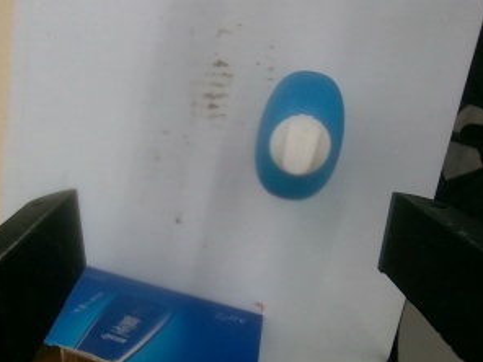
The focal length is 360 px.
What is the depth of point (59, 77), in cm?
42.6
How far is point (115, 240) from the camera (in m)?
0.436
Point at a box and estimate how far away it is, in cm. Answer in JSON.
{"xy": [146, 338], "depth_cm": 31.7}
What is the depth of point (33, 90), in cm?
43.5
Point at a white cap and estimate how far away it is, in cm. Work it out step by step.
Pixel: (301, 141)
Endpoints: (279, 124), (321, 166)
Size in pixels = √((321 − 279)² + (166 − 124)²) = 59 px
Actual size ≈ 3.2 cm
Distance = focal length × actual size / size in pixels = 360 × 3.2 / 59 = 19.5 cm
